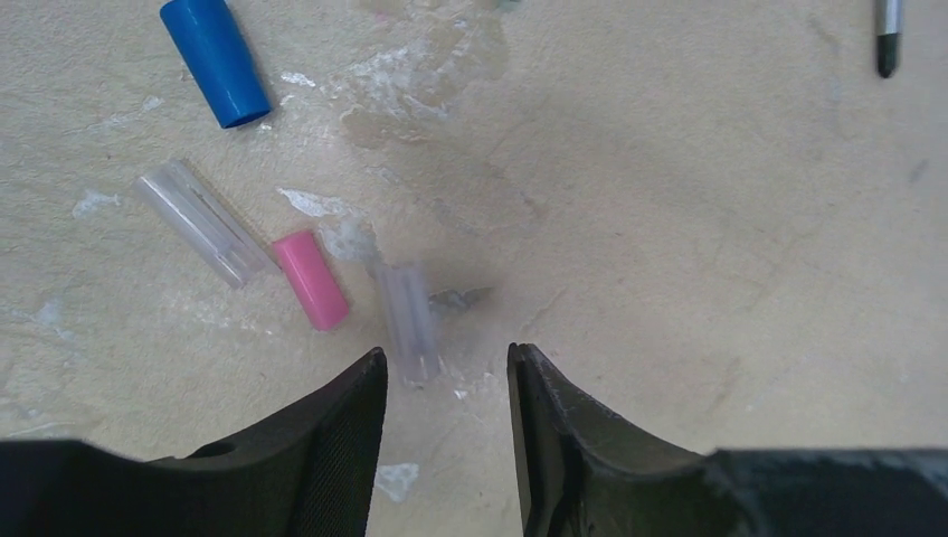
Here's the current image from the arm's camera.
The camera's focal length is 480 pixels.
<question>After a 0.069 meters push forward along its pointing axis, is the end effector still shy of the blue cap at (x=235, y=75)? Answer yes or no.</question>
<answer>No</answer>
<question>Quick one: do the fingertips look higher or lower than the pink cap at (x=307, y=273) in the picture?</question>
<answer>Lower</answer>
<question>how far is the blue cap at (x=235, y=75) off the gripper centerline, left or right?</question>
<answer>57 millimeters left</answer>
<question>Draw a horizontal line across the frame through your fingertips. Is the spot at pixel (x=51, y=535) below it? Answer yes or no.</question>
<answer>Yes</answer>
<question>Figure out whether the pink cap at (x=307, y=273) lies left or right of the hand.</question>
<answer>Left</answer>
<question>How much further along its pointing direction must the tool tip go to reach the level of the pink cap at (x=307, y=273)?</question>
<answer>17 millimeters</answer>
